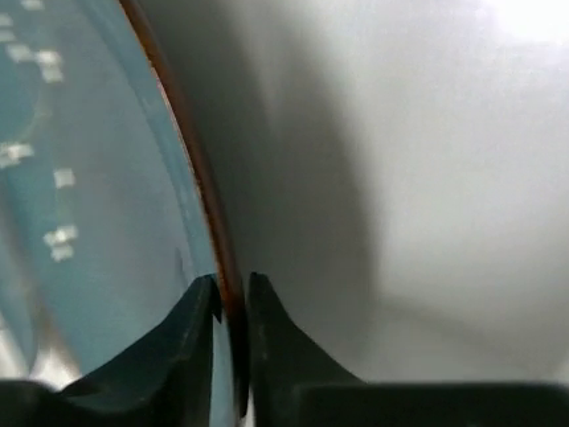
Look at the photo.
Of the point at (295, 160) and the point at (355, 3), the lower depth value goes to the point at (355, 3).
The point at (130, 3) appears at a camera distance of 126 mm.
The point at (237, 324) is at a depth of 103 mm.
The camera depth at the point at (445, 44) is 104 mm.
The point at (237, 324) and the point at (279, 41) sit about 75 mm from each other.
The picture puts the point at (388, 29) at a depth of 112 mm.
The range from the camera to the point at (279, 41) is 136 mm.
